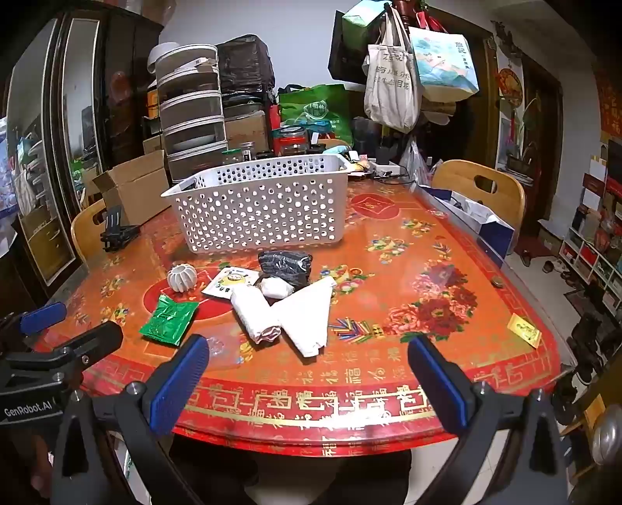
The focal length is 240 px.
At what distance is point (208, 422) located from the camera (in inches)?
6.43

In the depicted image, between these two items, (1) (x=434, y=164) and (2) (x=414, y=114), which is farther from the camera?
(1) (x=434, y=164)

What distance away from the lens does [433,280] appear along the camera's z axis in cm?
29.6

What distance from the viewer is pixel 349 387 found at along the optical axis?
0.623ft

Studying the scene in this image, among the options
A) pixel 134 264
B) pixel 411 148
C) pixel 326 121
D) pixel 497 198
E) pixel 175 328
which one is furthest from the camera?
pixel 326 121

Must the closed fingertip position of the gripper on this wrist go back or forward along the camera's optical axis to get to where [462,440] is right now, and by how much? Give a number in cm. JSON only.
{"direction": "back", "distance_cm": 8.4}

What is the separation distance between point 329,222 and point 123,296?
364 mm

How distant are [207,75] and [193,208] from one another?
66.6 cm

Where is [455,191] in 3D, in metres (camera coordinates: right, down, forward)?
(0.519, -0.264, 0.693)

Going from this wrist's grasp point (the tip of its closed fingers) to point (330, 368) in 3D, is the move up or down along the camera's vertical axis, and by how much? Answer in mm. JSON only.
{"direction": "down", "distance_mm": 59}

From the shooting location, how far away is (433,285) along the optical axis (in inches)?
11.31

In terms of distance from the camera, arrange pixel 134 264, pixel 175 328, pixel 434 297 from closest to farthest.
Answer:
1. pixel 175 328
2. pixel 434 297
3. pixel 134 264

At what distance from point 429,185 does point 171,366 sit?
1076mm

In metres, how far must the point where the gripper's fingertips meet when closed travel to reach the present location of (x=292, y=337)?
0.100

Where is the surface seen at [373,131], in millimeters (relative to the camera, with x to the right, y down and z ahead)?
(371, -766, 1163)

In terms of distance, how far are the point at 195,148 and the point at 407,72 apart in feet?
2.814

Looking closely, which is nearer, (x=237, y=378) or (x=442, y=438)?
(x=442, y=438)

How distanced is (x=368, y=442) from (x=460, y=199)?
31.01 inches

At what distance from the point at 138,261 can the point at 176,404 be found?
1.500 feet

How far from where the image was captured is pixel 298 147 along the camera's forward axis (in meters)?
0.740

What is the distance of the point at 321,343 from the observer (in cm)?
21.6

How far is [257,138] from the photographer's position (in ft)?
3.550

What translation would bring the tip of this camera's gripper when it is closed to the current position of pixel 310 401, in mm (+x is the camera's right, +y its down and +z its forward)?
(2, 79, 53)

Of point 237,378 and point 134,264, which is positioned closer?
point 237,378

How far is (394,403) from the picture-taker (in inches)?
6.71

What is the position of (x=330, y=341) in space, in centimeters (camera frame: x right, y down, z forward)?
(2.3, 7.6, 23.4)

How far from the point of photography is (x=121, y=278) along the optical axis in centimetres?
35.9
